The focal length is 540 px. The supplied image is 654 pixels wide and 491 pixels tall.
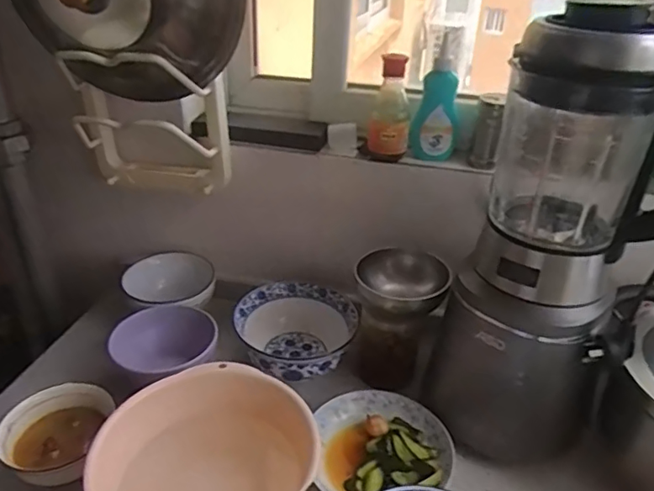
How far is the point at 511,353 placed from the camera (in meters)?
0.600

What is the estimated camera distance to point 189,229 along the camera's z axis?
0.879m

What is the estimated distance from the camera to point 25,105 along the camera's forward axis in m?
0.894

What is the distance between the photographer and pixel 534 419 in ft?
2.040

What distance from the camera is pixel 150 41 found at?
65.9 cm

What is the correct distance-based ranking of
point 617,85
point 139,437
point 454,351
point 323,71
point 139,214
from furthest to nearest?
point 139,214 → point 323,71 → point 454,351 → point 139,437 → point 617,85

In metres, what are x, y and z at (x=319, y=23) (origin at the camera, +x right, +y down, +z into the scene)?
(-0.011, -0.301, 0.731)

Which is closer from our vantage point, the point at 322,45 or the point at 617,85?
the point at 617,85

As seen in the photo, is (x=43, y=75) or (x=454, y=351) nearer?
(x=454, y=351)

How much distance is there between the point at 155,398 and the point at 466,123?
522 millimetres

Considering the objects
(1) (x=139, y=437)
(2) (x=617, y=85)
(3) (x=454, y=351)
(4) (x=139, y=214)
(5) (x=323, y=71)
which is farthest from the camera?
(4) (x=139, y=214)

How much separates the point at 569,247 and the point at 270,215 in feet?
1.478

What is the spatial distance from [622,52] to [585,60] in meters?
0.029

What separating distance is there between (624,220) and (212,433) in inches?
19.70

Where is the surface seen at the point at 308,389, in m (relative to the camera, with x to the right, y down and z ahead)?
(-0.026, 0.200, 0.750)

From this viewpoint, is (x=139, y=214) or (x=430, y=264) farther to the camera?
(x=139, y=214)

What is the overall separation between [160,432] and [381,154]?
447 mm

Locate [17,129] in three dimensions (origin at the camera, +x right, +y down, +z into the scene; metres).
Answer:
(-0.424, -0.158, 0.739)

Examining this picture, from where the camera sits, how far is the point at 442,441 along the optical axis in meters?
0.640

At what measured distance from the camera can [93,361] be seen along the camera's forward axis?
0.805 metres

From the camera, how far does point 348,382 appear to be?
755 mm

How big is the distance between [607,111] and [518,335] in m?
0.251

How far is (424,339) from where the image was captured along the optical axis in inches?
29.19
